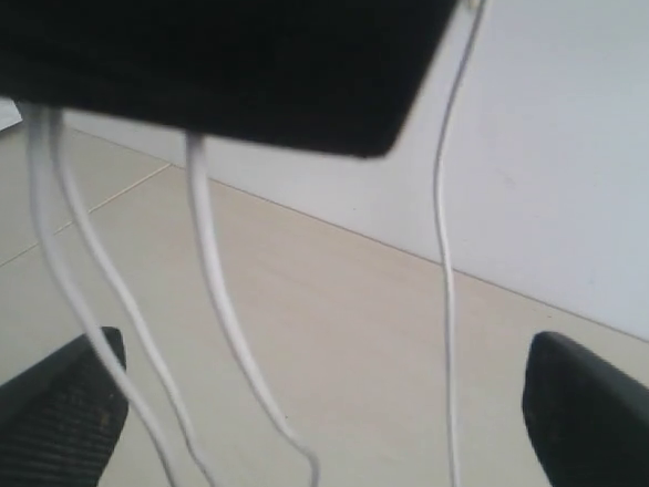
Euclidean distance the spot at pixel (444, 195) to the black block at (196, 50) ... 0.473 m.
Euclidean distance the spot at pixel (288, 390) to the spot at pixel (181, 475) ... 0.106 m.
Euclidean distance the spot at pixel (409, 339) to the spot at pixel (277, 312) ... 0.135 m.
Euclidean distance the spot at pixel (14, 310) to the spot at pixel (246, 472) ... 0.346 m.
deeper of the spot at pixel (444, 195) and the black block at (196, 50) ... The spot at pixel (444, 195).
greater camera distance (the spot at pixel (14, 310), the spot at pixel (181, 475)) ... The spot at pixel (14, 310).
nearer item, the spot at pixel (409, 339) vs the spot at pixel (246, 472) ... The spot at pixel (246, 472).
